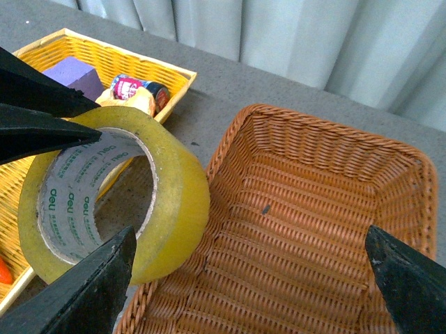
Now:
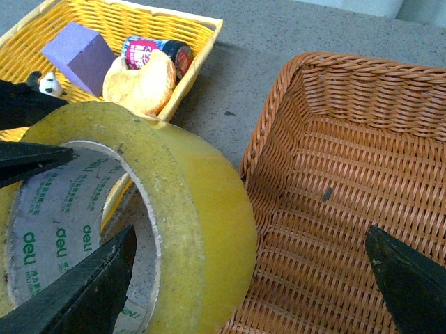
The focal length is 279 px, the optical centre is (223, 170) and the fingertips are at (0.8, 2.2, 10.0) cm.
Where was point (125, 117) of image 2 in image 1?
[141, 116]
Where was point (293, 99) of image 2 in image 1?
[245, 136]
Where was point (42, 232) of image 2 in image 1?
[61, 191]
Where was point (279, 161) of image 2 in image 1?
[230, 180]
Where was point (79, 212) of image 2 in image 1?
[84, 185]
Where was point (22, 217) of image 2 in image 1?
[53, 177]
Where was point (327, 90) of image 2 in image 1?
[271, 133]
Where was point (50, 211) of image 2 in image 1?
[68, 178]
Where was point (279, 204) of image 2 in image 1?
[228, 215]
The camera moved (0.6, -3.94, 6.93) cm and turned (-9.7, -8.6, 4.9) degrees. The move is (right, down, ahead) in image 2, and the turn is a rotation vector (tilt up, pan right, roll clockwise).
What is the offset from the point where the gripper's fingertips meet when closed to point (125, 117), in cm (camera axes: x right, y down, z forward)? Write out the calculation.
Match in image 1: (141, 116)
Lens distortion: small
With the camera's turn undone = (141, 116) rotated by (9.7, 8.6, -4.9) degrees = (176, 73)
Disparity in x = 176 − 125 = 51 px
Pixels from centre = 176 − 223 = -47 px
Depth = (focal length × move right − pixels from centre × move ahead) ÷ disparity = (279 × 0.6 − (-47) × 6.93) ÷ 51 = (167.4 − (-325.71)) ÷ 51 = 493.11 ÷ 51 = 9.7 cm
Right of the camera = (x − centre x) × depth ÷ focal length = (125 − 223) × 9.7 ÷ 279 = -3.4 cm
Down from the camera = (y − centre y) × depth ÷ focal length = (117 − 170) × 9.7 ÷ 279 = -1.8 cm
Offset = (right, down, depth) − fingertips = (-3.4, -1.8, 9.7) − (0.8, 2.2, 10.0) = (-4.2, -4.0, -0.3) cm
Between the fingers? no
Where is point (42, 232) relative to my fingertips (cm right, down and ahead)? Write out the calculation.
Match in image 1: (61, 191)
Lens distortion: small
With the camera's turn undone = (61, 191) rotated by (9.7, 8.6, -4.9) degrees = (113, 155)
Disparity in y = 155 − 232 = -77 px
Pixels from centre = 155 − 170 = -15 px
Depth = (focal length × move down − pixels from centre × move ahead) ÷ disparity = (279 × (-3.94) − (-15) × 6.93) ÷ (-77) = (-1099.26 − (-103.95)) ÷ (-77) = -995.31 ÷ (-77) = 12.9 cm
Right of the camera = (x − centre x) × depth ÷ focal length = (42 − 223) × 12.9 ÷ 279 = -8.4 cm
Down from the camera = (y − centre y) × depth ÷ focal length = (232 − 170) × 12.9 ÷ 279 = 2.9 cm
Offset = (right, down, depth) − fingertips = (-8.4, 2.9, 12.9) − (0.8, 2.2, 10.0) = (-9.2, 0.7, 2.9) cm
Between the fingers? no
